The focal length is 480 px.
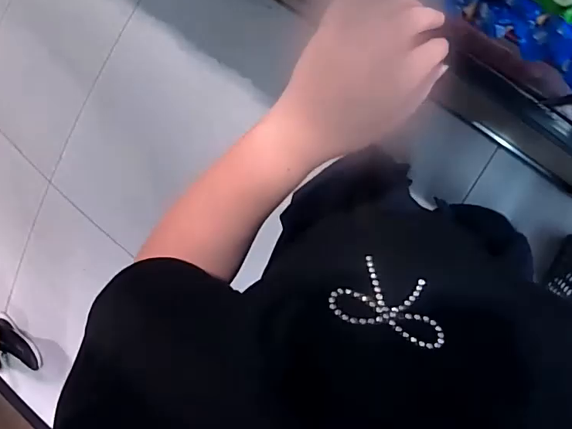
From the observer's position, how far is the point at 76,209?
1.70 metres

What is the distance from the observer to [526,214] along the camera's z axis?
1.24 m

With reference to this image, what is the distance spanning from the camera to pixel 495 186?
1.28 meters

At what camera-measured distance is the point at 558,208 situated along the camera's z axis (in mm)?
1208

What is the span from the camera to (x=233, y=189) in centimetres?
32.6

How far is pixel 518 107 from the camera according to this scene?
48.19 inches

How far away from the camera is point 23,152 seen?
67.96 inches

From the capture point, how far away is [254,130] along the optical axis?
0.31 meters

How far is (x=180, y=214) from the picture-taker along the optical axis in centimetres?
35.8
